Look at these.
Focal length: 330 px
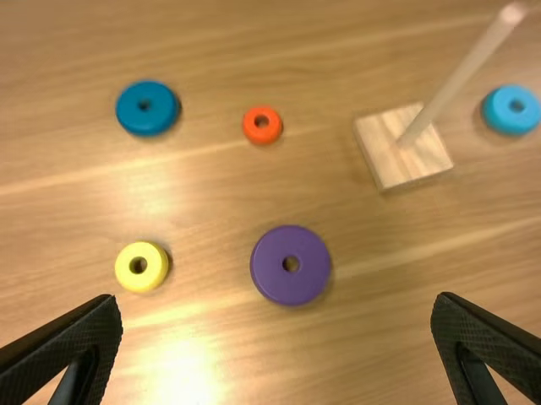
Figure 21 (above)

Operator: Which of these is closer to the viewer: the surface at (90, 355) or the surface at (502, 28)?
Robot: The surface at (90, 355)
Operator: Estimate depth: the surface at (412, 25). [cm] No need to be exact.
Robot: 43cm
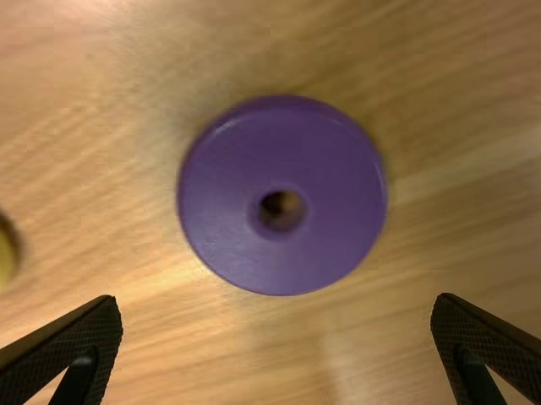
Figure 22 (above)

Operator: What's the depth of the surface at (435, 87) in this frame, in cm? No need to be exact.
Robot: 12cm
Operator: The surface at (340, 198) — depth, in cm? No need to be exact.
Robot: 11cm
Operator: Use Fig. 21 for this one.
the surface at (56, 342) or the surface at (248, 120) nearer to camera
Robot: The surface at (56, 342)
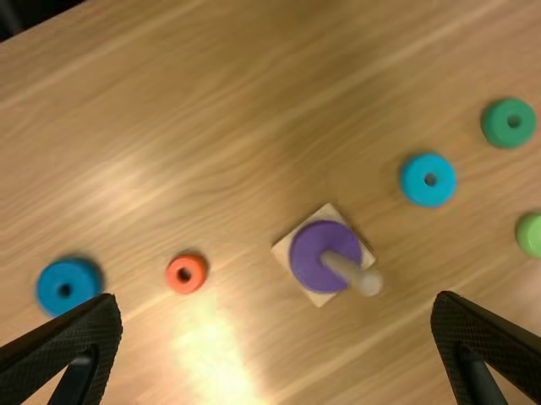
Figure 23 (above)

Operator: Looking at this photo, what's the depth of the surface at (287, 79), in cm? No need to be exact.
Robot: 39cm
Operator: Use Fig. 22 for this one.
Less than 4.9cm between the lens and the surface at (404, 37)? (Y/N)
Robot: N
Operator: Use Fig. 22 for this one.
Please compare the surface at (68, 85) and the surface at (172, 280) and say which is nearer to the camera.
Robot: The surface at (68, 85)
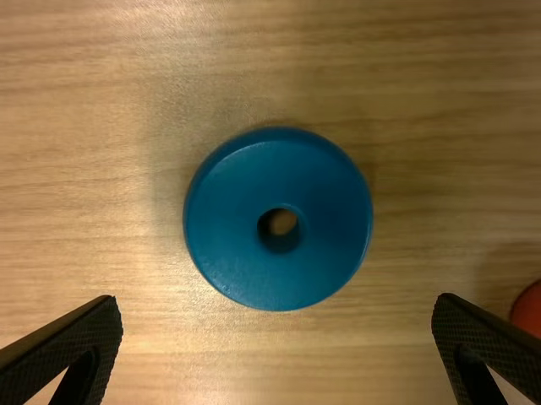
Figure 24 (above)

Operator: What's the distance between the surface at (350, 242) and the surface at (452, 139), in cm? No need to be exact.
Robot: 6cm
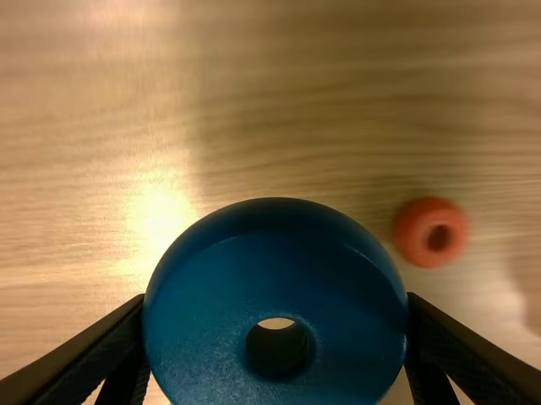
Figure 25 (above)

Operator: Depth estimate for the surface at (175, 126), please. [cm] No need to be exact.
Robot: 17cm
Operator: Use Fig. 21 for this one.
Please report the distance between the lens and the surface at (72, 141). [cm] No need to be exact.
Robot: 36cm
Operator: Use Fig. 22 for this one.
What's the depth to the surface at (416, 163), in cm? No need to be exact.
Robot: 13cm
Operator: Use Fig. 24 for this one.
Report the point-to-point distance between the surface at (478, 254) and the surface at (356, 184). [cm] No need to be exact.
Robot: 7cm
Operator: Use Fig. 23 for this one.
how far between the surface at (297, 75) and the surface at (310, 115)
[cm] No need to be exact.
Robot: 5cm
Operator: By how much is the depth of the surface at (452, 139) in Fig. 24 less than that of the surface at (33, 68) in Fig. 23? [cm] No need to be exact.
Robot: 25cm
